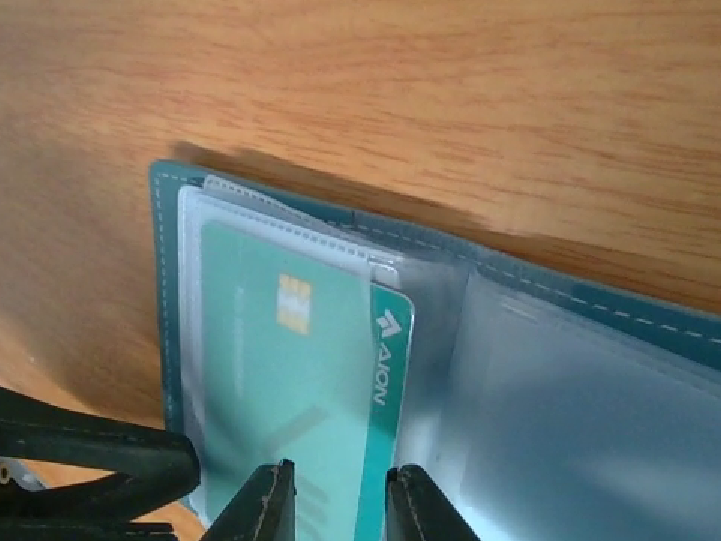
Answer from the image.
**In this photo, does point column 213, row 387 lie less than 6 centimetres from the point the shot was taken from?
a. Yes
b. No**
b

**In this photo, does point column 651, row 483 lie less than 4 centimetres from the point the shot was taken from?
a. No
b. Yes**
a

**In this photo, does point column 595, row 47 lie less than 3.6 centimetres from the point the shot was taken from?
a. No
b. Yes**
a

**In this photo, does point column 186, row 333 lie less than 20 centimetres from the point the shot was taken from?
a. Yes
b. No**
a

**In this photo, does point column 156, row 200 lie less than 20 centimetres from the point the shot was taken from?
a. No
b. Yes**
b

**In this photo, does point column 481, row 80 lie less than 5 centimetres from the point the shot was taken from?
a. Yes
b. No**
b

